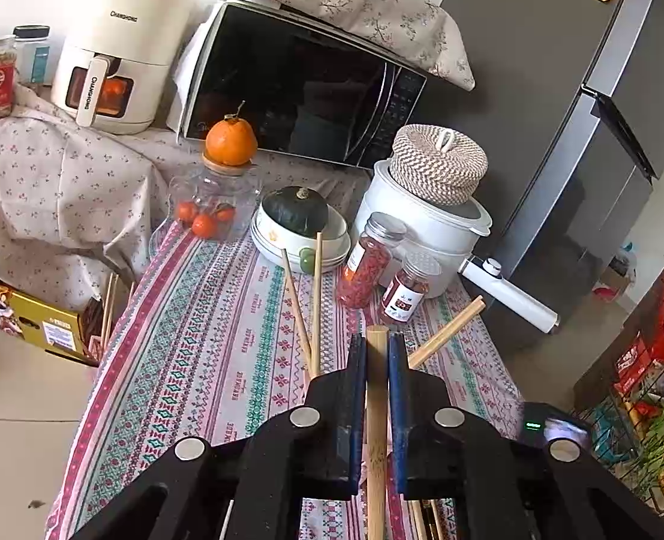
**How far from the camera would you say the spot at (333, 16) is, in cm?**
52.7

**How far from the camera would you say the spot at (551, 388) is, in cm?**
112.5

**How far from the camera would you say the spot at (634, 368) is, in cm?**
42.1

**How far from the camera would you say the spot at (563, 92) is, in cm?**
60.1

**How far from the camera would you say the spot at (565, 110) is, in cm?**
60.3

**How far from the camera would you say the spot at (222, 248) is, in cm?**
58.7

